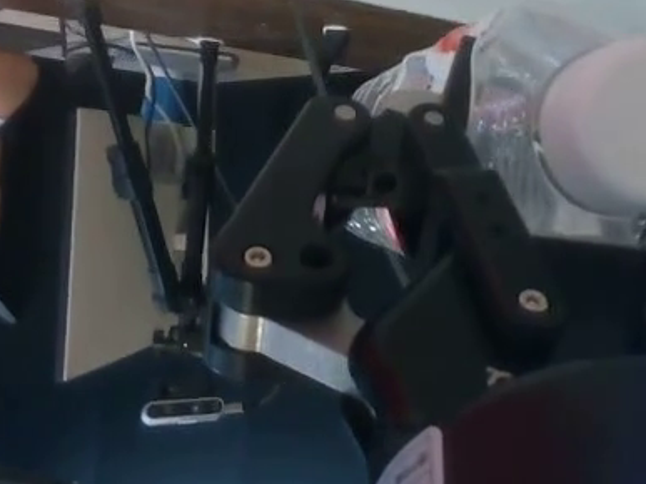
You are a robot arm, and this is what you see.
**Question:** Find the depth of pixel column 254, row 466.
A. 1.00 metres
B. 2.13 metres
C. 0.47 metres
D. 4.53 metres
**Answer:** B. 2.13 metres

**Question:** Is the distance from the camera to pixel column 156, row 105 smaller than the distance from the camera to pixel column 247, row 443?
A. No
B. Yes
**Answer:** B. Yes

**Question:** Which object has the greater depth, pixel column 52, row 307 or pixel column 161, row 274?
A. pixel column 52, row 307
B. pixel column 161, row 274
**Answer:** A. pixel column 52, row 307

**Question:** What's the camera depth reading for pixel column 85, row 376?
A. 4.24 metres
B. 2.48 metres
C. 1.45 metres
**Answer:** C. 1.45 metres

**Question:** What's the range from the camera to pixel column 27, row 339?
A. 6.57 metres
B. 24.34 metres
C. 12.65 metres
D. 3.42 metres
**Answer:** D. 3.42 metres

**Question:** How far apart, point to point, are pixel column 52, row 307 and pixel column 161, row 274?
A. 2.25 metres
B. 3.37 metres
**Answer:** A. 2.25 metres

